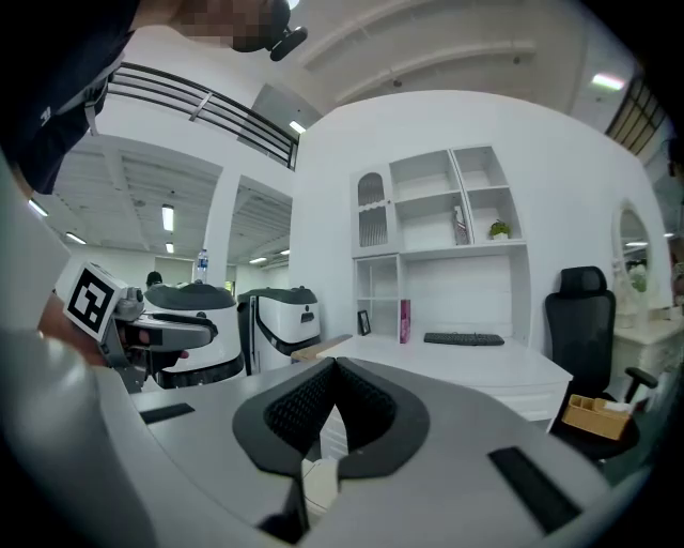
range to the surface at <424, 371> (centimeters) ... 46.9
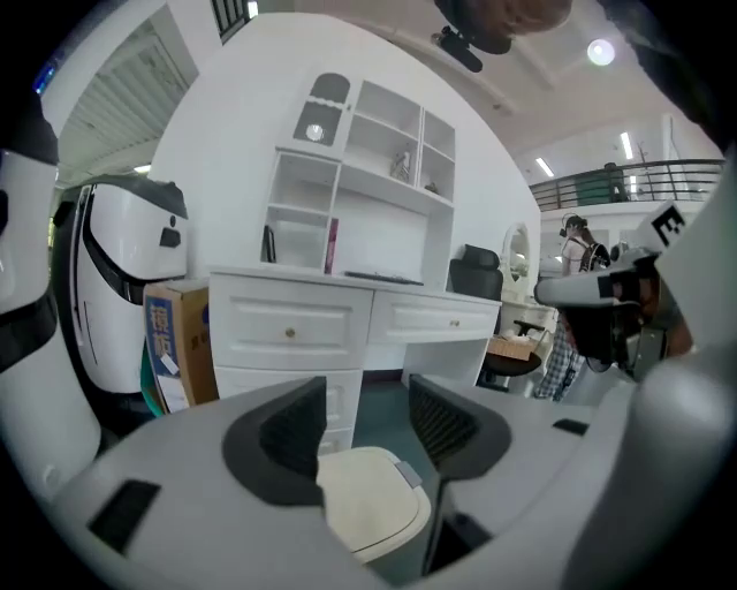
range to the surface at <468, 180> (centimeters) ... 119.6
